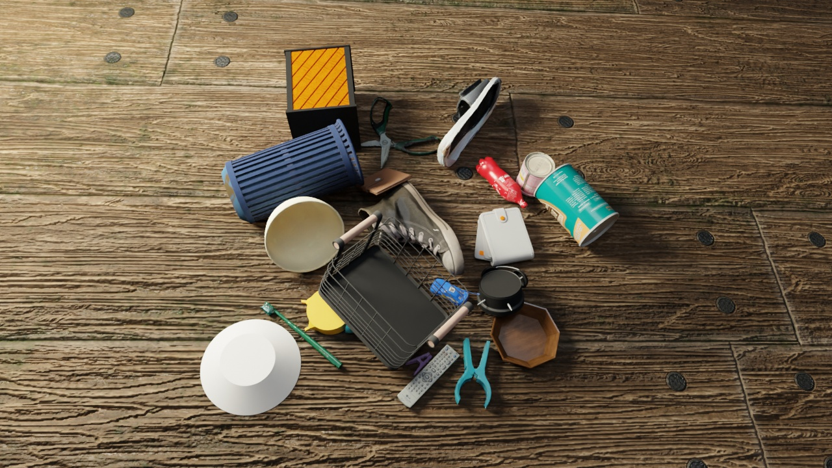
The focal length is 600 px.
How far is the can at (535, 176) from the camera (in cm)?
126.5
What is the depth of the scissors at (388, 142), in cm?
133.4
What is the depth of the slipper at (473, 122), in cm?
131.8
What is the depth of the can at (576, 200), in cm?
122.0
